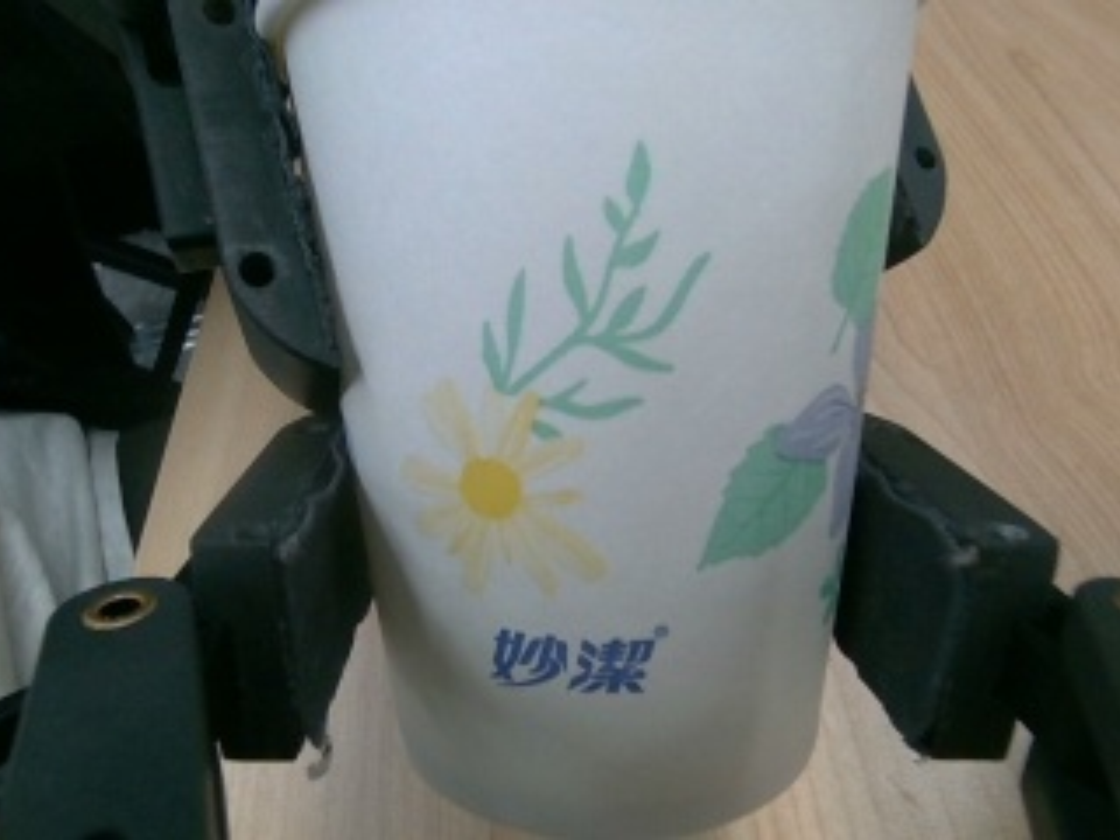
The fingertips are 4 inches off the table.
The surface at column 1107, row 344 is 0 inches above the table.
